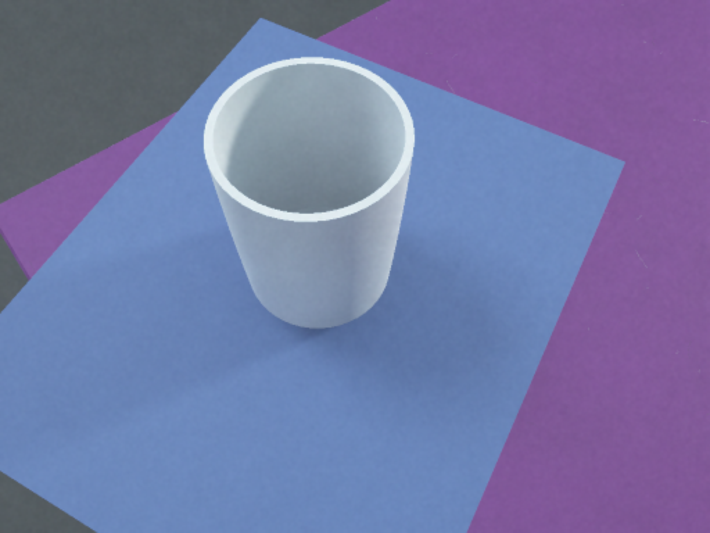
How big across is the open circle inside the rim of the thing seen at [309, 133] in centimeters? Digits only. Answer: 9.4
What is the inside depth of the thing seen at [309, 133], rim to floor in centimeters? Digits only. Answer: 12.5
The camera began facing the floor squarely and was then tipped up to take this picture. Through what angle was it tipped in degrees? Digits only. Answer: 29
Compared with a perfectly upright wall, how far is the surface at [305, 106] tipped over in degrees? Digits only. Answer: 1
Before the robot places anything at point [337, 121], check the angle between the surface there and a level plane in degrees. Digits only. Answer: 88
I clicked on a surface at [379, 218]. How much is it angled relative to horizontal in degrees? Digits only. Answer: 89
